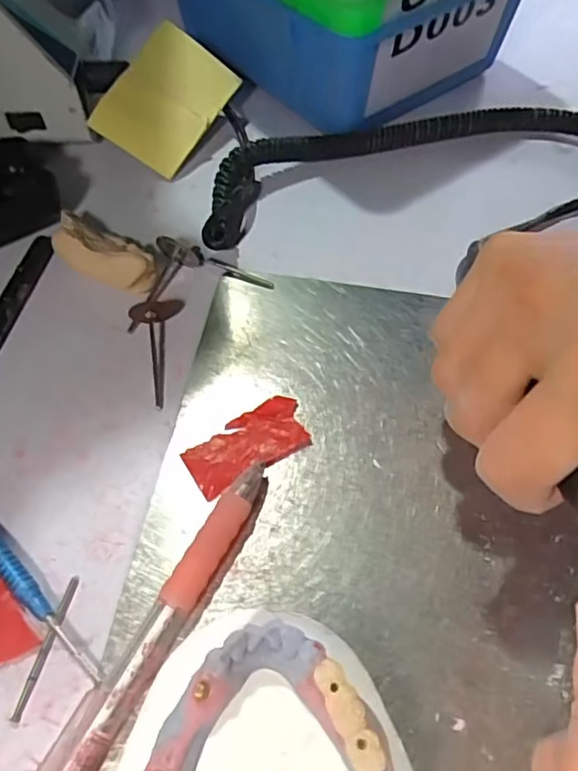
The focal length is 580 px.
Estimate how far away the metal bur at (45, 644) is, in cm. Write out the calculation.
Edge pixels: (76, 576), (13, 724)
Real span ≈ 5.1 cm
Apparent span = sqrt((76 - 13)^2 + (724 - 576)^2) = 161 px
Depth = focal length * real span / apparent span = 580 * 5.1 / 161 = 18.4 cm
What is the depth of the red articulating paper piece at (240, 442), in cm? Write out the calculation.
Edge pixels: (186, 468), (297, 405)
Real span ≈ 4.9 cm
Apparent span = sqrt((297 - 186)^2 + (468 - 405)^2) = 128 px
Depth = focal length * real span / apparent span = 580 * 4.9 / 128 = 22.2 cm
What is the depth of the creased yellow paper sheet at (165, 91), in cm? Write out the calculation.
Edge pixels: (203, 47), (126, 153)
Real span ≈ 6.9 cm
Apparent span = sqrt((203 - 126)^2 + (153 - 47)^2) = 131 px
Depth = focal length * real span / apparent span = 580 * 6.9 / 131 = 30.5 cm
